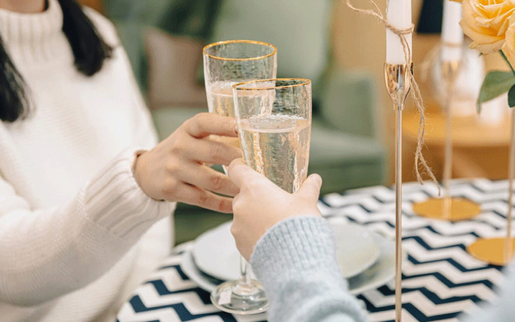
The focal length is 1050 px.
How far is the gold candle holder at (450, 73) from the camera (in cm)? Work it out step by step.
Opposite edges: (443, 60), (462, 220)
Physical size ≈ 19.4 cm
Size in the image = √((462 - 443)² + (220 - 60)²) = 161 px
Distance = focal length × physical size / size in the image = 1050 × 19.4 / 161 = 126.5 cm
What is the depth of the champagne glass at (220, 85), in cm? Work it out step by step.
Opposite edges: (239, 39), (239, 313)
Physical size ≈ 27.0 cm
Size in the image = 313 - 39 = 274 px
Distance = focal length × physical size / size in the image = 1050 × 27.0 / 274 = 103.5 cm
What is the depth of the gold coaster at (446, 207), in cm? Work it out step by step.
Opposite edges: (412, 205), (480, 210)
Physical size ≈ 8.2 cm
Size in the image = √((480 - 412)² + (210 - 205)²) = 68 px
Distance = focal length × physical size / size in the image = 1050 × 8.2 / 68 = 126.6 cm
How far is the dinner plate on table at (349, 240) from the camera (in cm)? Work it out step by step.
Opposite edges: (191, 252), (380, 251)
Physical size ≈ 20.6 cm
Size in the image = √((380 - 191)² + (252 - 251)²) = 189 px
Distance = focal length × physical size / size in the image = 1050 × 20.6 / 189 = 114.4 cm
